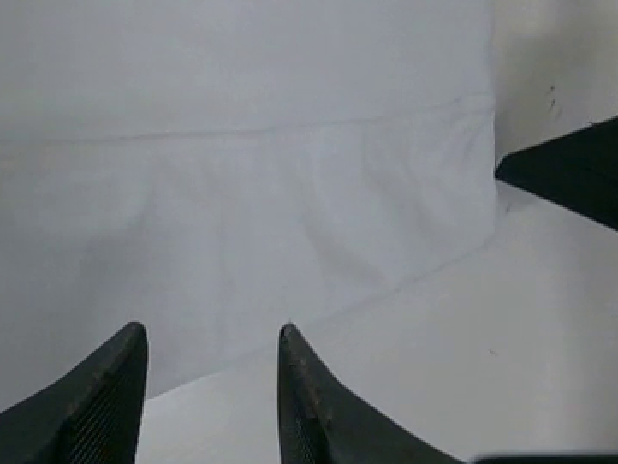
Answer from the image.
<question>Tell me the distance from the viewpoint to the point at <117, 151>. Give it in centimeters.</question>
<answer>~22.4 cm</answer>
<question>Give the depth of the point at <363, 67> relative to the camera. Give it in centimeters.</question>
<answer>~31.8 cm</answer>
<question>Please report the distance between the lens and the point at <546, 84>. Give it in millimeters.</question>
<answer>~466 mm</answer>
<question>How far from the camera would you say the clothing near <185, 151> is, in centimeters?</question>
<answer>~24.5 cm</answer>
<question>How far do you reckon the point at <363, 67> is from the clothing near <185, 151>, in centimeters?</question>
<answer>~11.1 cm</answer>
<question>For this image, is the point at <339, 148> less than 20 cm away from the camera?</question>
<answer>No</answer>
